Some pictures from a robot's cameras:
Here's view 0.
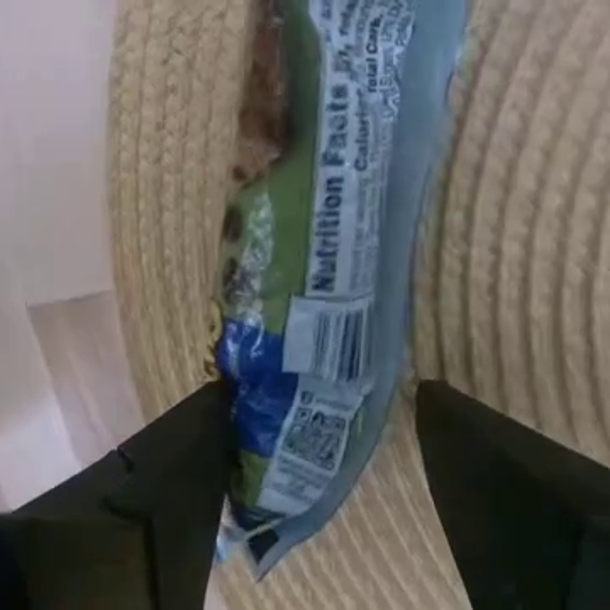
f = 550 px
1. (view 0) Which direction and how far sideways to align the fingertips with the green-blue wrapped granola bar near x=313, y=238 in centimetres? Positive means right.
-0.4
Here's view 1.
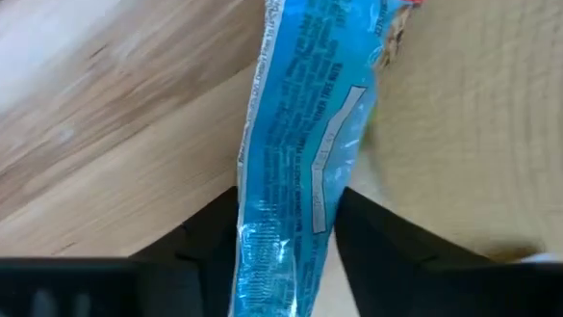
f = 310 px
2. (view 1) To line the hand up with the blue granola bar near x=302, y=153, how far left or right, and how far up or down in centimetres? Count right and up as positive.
[+0.1, +2.6]
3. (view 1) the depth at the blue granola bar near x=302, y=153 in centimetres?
8.1
